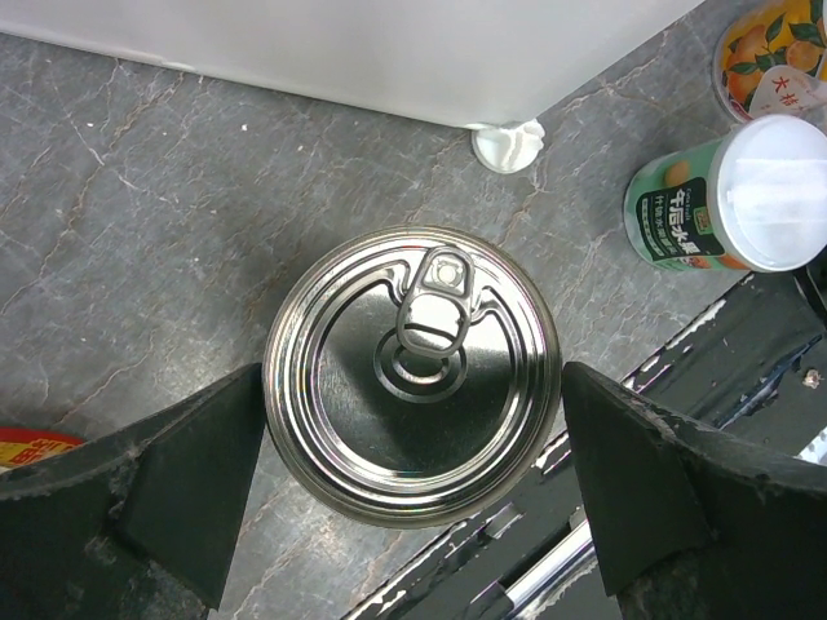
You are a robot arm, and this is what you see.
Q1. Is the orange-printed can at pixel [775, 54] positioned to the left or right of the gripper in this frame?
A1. right

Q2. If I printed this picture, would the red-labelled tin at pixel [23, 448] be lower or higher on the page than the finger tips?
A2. lower

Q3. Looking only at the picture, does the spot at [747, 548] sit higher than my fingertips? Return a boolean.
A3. false

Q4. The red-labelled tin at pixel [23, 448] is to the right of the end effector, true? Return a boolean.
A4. false

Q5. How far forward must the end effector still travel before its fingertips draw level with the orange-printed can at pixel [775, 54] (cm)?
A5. 17.9 cm

